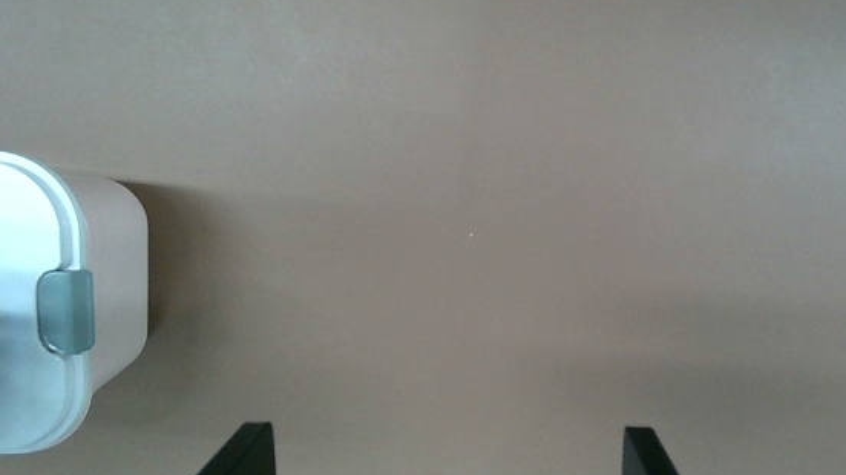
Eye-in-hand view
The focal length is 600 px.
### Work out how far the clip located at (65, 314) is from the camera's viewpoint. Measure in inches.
18.2 in

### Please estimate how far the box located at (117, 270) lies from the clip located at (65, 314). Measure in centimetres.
7.2 cm

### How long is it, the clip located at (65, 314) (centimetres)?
6.8 cm

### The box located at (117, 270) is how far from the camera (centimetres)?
52.8 cm

